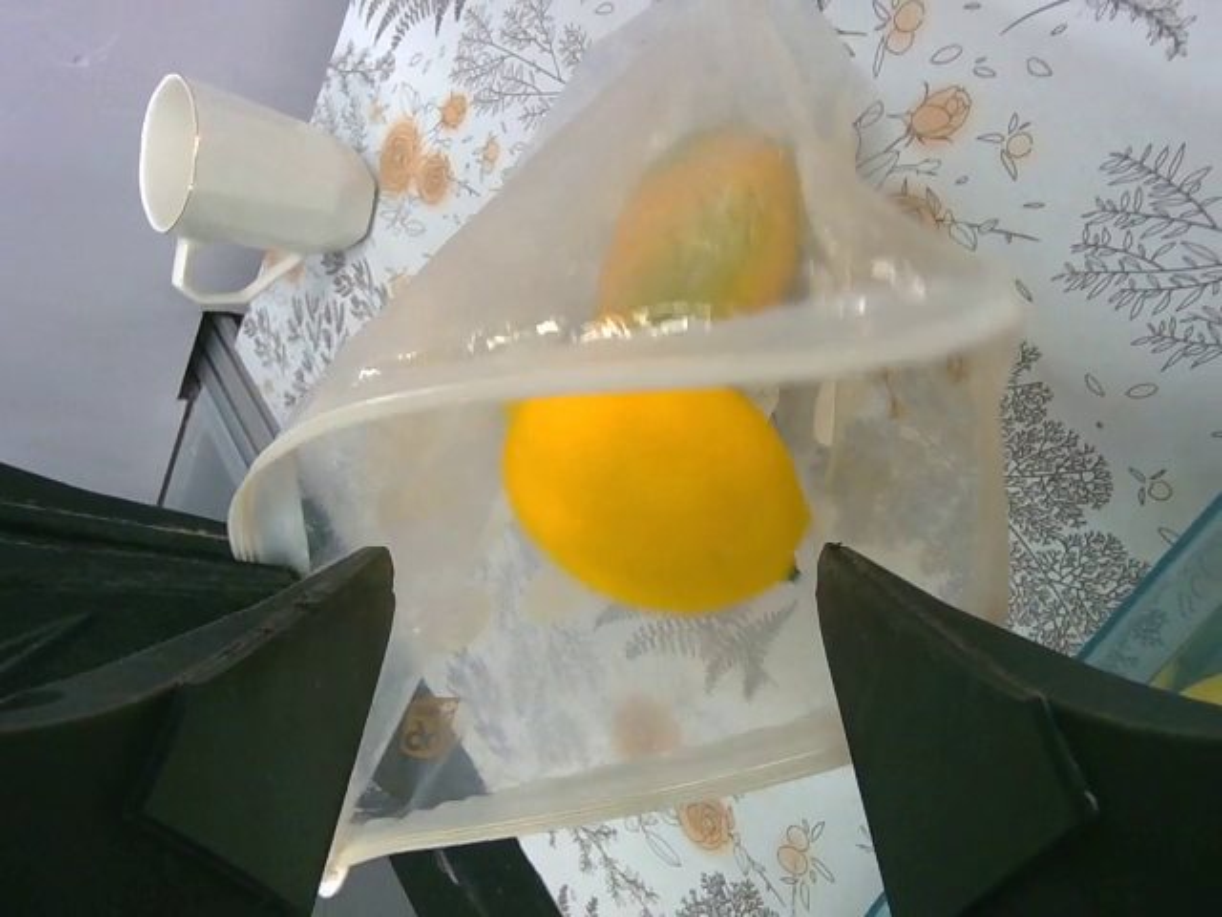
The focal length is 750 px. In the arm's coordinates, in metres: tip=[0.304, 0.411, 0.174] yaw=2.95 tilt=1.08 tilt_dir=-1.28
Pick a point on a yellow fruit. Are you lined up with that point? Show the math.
Yellow fruit: at (663, 495)
Spot straight below the gripper: (754, 545)
Offset right in the image ~ -0.015 m
Offset up in the image ~ 0.012 m
Image right, in the arm's axes = (cos(yaw), sin(yaw)) = (cos(2.95), sin(2.95)) = (-0.982, 0.190)
Image up, in the arm's axes = (-sin(yaw), cos(yaw)) = (-0.190, -0.982)
Move = offset right * image right + offset up * image up = -0.015 * (-0.982, 0.190) + 0.012 * (-0.190, -0.982) = (0.012, -0.015) m
Goal = tip + move = (0.304, 0.411) + (0.012, -0.015) = (0.316, 0.396) m
Distance to move = sqrt(0.012**2 + (-0.015)**2) = 0.019 m
Lined up (within 0.02 m)? 0.019 < 0.02, so yes
